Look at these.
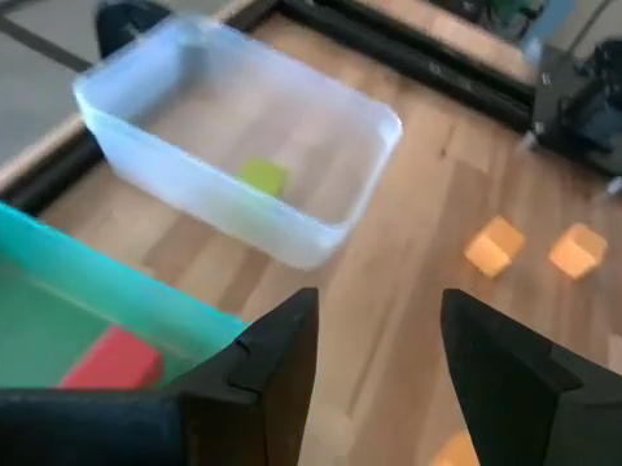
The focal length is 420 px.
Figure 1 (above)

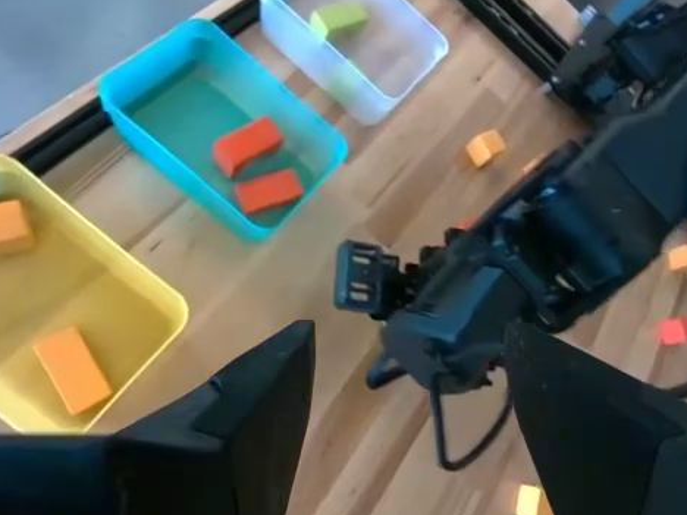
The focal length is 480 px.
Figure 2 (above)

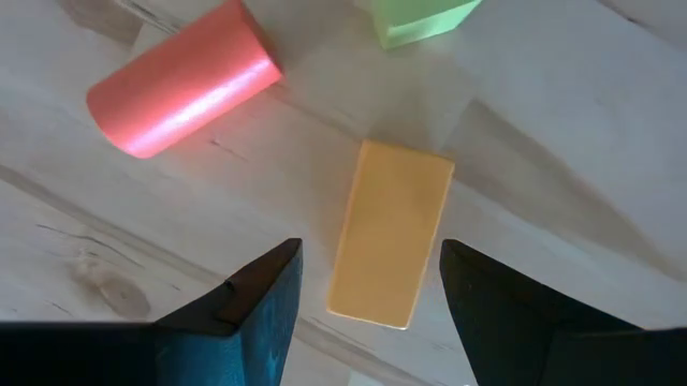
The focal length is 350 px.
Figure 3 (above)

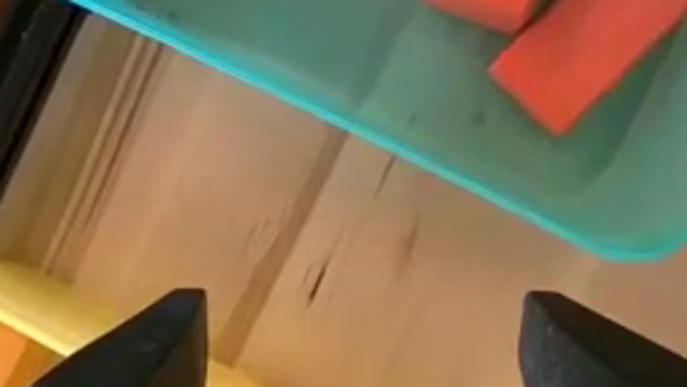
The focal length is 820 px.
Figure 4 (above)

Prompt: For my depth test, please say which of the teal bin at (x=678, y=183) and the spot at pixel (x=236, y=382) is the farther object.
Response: the spot at pixel (x=236, y=382)

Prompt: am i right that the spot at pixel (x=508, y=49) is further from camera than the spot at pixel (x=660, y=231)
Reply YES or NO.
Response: YES

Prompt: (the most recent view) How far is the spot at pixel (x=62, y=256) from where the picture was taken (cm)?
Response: roughly 26.9 centimeters

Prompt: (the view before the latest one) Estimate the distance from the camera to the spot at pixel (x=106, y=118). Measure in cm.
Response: roughly 11.4 centimeters

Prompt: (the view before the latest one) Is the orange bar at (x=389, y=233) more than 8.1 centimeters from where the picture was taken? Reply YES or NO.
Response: YES

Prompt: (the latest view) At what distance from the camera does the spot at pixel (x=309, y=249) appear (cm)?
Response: roughly 26.4 centimeters

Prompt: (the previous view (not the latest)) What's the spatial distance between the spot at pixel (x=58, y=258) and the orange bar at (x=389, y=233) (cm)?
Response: roughly 14.8 centimeters

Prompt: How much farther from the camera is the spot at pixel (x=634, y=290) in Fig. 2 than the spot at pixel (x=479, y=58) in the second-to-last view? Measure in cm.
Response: 46.7 centimeters

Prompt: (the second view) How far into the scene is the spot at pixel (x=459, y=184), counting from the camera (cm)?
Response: roughly 56.0 centimeters

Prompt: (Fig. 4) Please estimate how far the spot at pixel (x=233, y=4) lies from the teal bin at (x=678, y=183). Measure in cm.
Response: roughly 14.2 centimeters

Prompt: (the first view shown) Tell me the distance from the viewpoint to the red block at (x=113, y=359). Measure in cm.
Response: roughly 21.2 centimeters

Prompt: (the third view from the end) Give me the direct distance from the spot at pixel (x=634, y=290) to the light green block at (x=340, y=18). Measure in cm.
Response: roughly 50.4 centimeters

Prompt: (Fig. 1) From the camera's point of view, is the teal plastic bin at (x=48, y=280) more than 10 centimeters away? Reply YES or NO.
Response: YES

